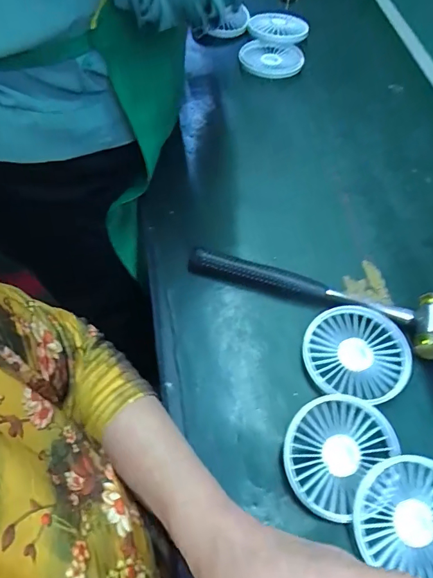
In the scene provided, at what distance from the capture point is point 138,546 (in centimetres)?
24.8

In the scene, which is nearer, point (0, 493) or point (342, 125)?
point (0, 493)

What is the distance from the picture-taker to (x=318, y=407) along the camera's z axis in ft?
1.12

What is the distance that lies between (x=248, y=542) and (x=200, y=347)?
7.45 inches

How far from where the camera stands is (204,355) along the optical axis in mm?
386

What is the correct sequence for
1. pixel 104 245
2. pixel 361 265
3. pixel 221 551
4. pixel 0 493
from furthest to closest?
pixel 104 245 → pixel 361 265 → pixel 221 551 → pixel 0 493

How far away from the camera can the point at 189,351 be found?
15.28 inches

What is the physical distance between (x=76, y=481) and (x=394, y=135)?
540mm

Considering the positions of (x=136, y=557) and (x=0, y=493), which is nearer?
(x=0, y=493)

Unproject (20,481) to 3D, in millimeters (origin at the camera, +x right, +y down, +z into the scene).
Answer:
(-88, 86, 194)

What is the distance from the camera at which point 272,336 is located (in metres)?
0.39

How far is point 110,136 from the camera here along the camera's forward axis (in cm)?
43.4

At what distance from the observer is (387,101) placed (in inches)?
23.33

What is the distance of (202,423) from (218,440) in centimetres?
1.9

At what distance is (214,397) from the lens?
36.5 cm

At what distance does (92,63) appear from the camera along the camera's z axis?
1.180 feet

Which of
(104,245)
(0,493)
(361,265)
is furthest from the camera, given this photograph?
(104,245)

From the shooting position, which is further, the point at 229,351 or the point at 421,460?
the point at 229,351

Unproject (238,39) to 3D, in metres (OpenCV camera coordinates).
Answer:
(0.034, -0.377, 0.654)

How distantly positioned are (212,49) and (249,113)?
0.12 metres

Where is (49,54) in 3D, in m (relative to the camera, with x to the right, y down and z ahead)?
(-0.133, -0.187, 0.344)

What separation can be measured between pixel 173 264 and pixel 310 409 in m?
0.19

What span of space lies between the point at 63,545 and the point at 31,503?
27mm
